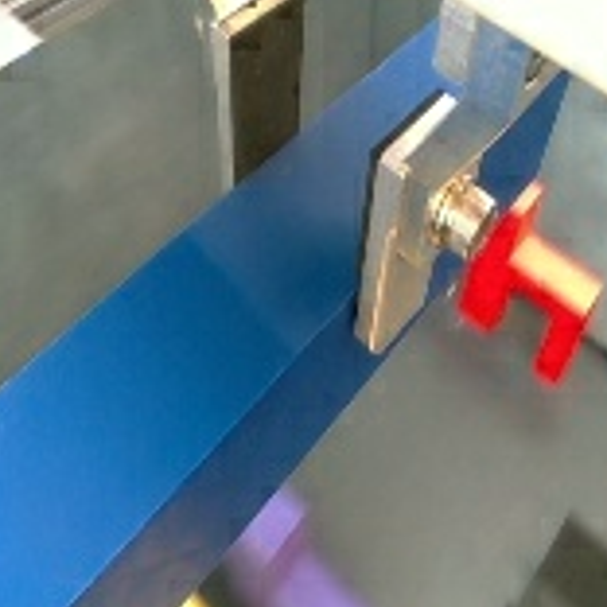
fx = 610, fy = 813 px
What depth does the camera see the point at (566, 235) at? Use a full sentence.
The point at (566, 235) appears at a camera distance of 54.0cm.
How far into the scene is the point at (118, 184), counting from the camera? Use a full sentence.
Measured from the camera, the point at (118, 184) is 45.8cm away.
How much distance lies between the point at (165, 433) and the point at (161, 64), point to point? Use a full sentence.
distance from the point at (165, 433) to the point at (161, 64) is roughly 40.2cm
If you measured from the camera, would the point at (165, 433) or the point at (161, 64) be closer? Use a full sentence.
The point at (165, 433) and the point at (161, 64) differ in depth, and the closer of them is the point at (165, 433).
